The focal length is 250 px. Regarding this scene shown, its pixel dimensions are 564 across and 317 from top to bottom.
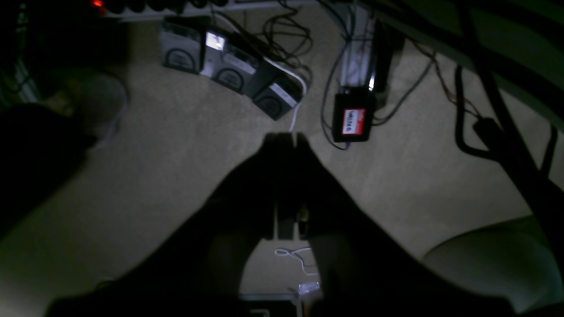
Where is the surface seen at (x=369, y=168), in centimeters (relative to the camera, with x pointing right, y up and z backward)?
(30.4, -3.5, -86.6)

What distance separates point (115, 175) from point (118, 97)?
305 millimetres

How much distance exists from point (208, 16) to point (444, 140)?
775 millimetres

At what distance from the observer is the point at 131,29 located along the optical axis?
24.20 inches

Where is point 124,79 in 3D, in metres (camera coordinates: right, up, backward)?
(-0.429, 0.216, -0.683)

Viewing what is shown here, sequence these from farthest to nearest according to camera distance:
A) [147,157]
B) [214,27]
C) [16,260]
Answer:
[16,260]
[147,157]
[214,27]

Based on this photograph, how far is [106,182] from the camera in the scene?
88.4cm

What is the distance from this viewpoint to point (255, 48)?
0.629 metres

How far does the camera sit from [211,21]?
59.4 centimetres

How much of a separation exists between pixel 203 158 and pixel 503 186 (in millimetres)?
1072

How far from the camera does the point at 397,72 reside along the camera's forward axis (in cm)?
67.9

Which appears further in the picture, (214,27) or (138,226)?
(138,226)

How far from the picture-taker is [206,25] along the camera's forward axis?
59.2 centimetres

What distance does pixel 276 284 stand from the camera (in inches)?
50.73

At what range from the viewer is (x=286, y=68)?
64.7 centimetres

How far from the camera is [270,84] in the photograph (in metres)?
0.651

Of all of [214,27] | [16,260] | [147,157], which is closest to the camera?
[214,27]

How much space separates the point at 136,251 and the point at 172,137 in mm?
642

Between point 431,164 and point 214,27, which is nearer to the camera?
point 214,27

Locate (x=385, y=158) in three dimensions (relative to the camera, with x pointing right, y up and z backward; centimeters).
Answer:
(34.6, 0.1, -83.8)

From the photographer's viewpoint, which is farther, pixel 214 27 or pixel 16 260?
pixel 16 260

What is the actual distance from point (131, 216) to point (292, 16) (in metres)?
0.912

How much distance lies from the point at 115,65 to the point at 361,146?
2.448 ft
